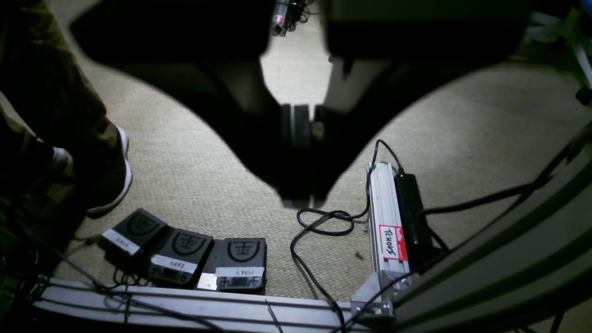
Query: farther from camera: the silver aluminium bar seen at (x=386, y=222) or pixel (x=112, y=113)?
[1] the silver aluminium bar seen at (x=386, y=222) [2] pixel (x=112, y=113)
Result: 2
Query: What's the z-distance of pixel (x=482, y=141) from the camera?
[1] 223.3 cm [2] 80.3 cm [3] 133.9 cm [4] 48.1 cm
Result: 2
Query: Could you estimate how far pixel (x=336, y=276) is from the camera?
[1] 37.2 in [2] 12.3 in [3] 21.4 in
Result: 3
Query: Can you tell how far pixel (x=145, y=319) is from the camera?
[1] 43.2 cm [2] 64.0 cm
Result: 1
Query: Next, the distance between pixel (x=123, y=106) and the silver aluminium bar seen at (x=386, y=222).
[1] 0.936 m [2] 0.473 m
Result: 1
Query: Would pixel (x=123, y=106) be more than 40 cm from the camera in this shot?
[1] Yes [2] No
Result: 1
